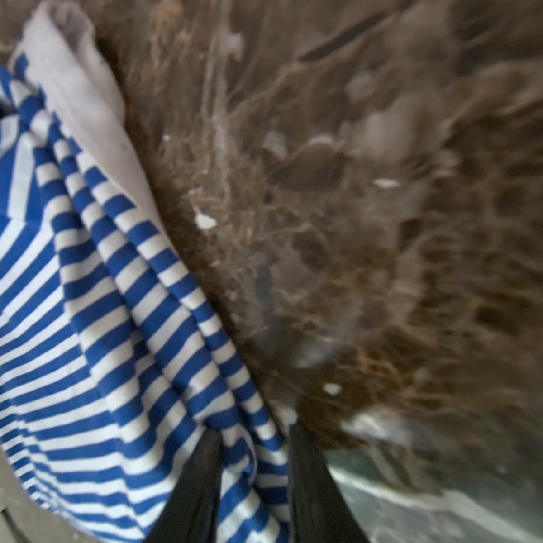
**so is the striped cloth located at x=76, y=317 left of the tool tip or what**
Yes

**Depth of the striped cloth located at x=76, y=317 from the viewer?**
3.4 in

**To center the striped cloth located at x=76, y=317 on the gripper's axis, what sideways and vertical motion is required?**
2.0 in left and 1.5 in up

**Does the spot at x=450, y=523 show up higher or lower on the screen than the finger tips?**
Lower

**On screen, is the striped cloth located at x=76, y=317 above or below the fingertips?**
Above

